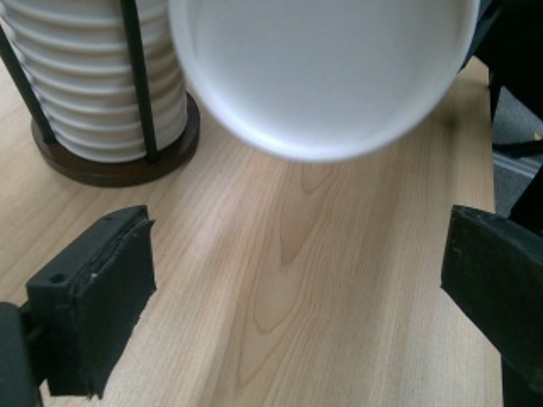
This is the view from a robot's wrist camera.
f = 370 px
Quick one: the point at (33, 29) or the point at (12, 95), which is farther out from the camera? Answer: point at (12, 95)
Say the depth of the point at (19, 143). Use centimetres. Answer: 23.1
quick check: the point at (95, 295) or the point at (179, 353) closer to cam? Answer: point at (95, 295)
